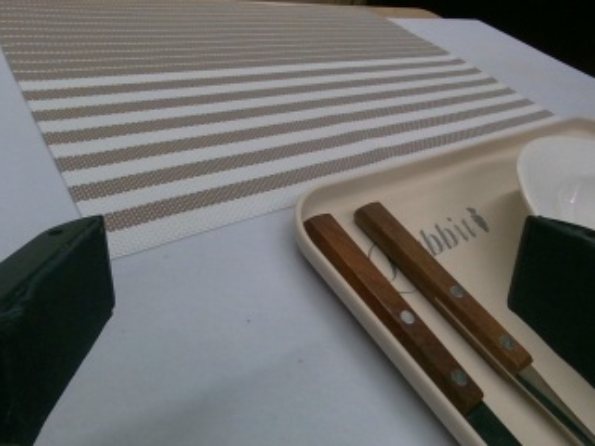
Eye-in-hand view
Determine the distance from the tray @ 331,201 to the knife handle @ 389,309. Report lengths in mm.
73 mm
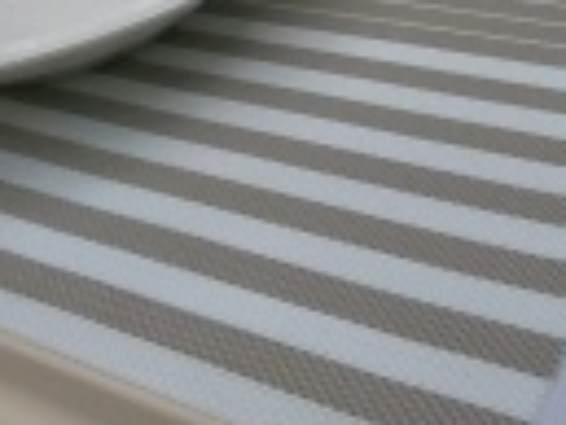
Determine the distance from the surface at 107,234 to the surface at 160,225. Report lengths in mm.
14 mm
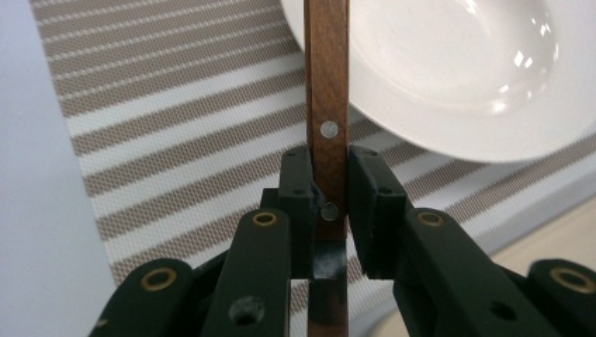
Determine the distance from the surface at 586,221 to the knife @ 328,106. Report lengths in mm.
194 mm
